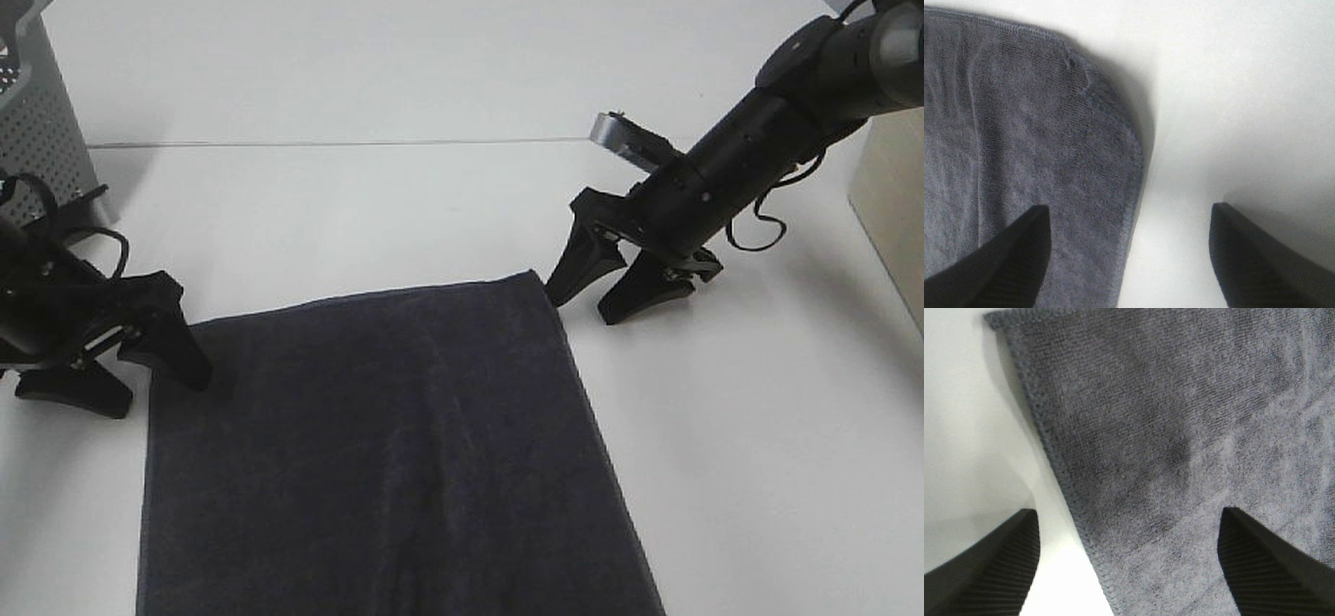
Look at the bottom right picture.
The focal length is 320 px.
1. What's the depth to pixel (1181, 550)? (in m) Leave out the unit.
0.163
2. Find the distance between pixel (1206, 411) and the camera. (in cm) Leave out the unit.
14.8
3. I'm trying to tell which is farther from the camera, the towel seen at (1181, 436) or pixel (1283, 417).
pixel (1283, 417)
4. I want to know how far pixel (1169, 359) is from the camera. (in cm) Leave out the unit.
13.2
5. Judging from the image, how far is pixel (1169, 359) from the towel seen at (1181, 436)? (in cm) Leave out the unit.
3.5
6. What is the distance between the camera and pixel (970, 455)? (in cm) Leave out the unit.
10.6
